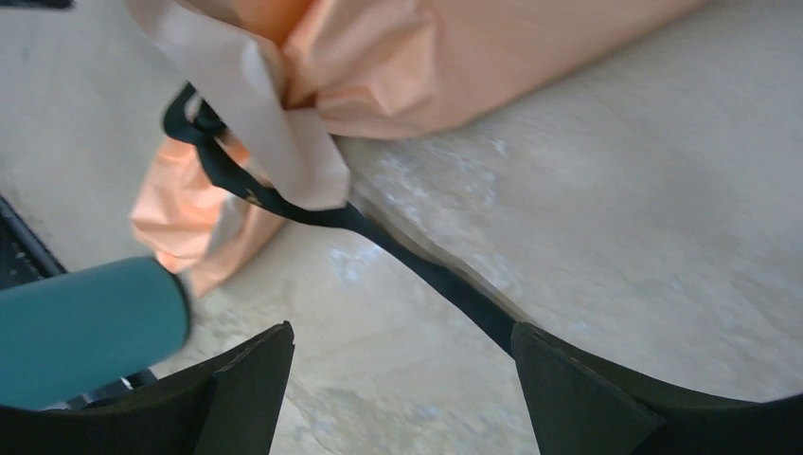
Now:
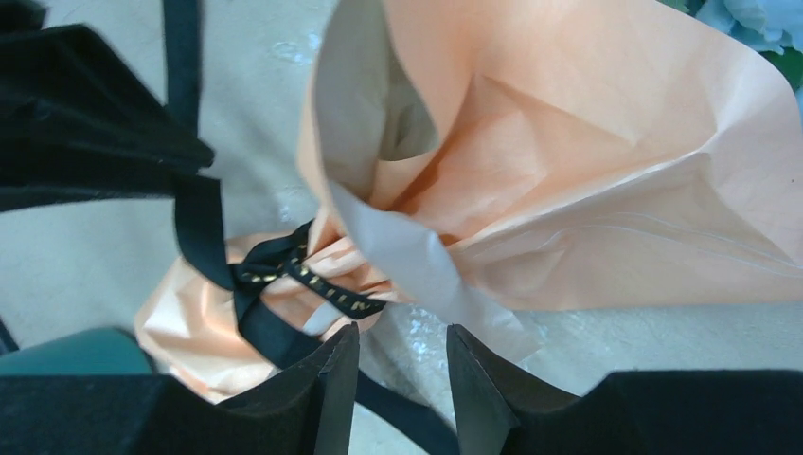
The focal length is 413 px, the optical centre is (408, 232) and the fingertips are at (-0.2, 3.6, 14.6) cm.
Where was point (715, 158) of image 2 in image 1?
out of view
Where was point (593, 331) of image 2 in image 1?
[555, 134]
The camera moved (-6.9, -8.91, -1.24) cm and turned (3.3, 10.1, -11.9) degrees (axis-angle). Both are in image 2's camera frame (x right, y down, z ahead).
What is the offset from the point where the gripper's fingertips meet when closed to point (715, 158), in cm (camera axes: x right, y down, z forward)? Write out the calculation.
Same point in image 1: out of view, so can't triangulate
Depth by eye ≈ 13.7 cm
Right of the camera = (x - centre x) · depth / focal length = (715 - 408) · 13.7 / 413 = 10.2 cm
Down from the camera = (y - centre y) · depth / focal length = (158 - 232) · 13.7 / 413 = -2.5 cm
Offset = (right, down, depth) - fingertips = (10.2, -2.5, 13.7) - (-0.2, 3.6, 14.6) = (10.4, -6.1, -0.9) cm
Between the fingers? no
